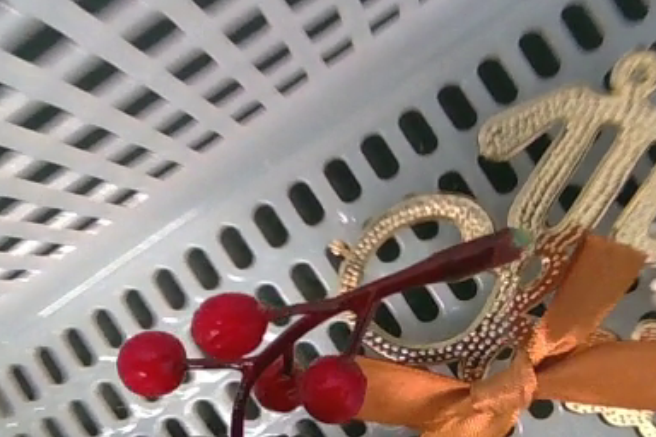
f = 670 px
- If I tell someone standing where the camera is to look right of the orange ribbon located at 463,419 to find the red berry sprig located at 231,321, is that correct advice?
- no
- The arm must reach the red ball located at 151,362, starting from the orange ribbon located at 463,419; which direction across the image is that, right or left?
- left
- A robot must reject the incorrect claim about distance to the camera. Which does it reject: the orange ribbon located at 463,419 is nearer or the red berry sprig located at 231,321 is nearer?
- the orange ribbon is nearer
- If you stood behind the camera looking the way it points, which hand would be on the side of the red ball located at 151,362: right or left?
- left
